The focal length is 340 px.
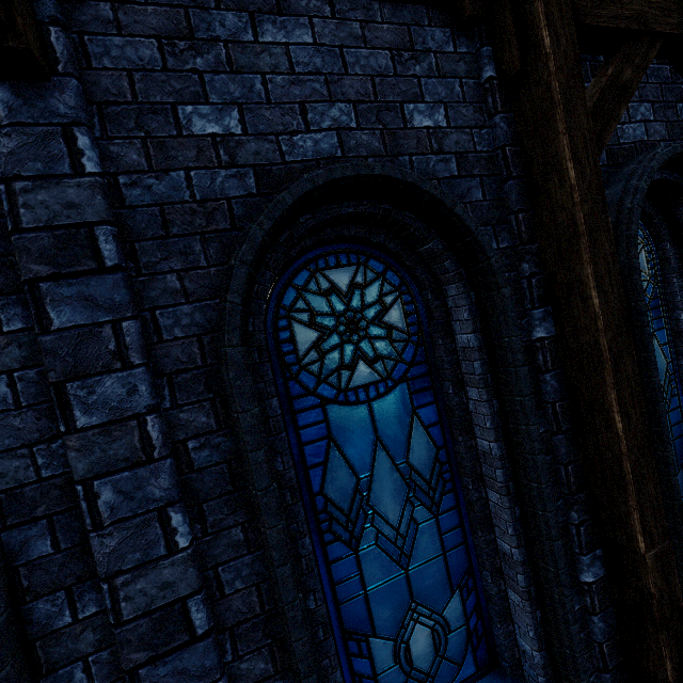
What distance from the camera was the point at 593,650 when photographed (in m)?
2.72

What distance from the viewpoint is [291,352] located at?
8.00 feet

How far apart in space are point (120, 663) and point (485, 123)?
3992mm

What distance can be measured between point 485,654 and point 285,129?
4.29 meters

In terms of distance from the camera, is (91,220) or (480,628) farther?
(480,628)

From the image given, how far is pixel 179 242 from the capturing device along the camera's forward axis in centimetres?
186

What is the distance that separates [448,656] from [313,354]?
270 cm

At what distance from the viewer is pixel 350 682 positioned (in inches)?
98.6

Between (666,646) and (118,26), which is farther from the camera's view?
(666,646)

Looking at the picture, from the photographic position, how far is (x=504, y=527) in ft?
8.20

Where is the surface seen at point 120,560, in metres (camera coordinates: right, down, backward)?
(-1.09, 1.08, -1.67)

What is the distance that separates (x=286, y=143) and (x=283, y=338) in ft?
4.05

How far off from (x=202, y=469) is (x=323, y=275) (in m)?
1.50

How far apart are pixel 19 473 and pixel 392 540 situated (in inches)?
92.8

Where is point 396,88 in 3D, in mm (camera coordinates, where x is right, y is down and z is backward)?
(372, -1715, -2311)

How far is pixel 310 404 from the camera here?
2.47 metres

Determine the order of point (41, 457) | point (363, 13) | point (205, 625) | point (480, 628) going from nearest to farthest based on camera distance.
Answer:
1. point (41, 457)
2. point (205, 625)
3. point (363, 13)
4. point (480, 628)

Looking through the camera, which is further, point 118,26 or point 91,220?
point 118,26

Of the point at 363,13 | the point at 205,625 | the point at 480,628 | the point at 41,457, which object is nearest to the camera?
the point at 41,457

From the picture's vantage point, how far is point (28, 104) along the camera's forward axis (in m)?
1.61

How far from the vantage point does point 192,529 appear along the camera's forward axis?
1.84 metres

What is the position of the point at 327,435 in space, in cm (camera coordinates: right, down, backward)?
(-11, 69, -250)

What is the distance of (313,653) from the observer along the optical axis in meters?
1.78
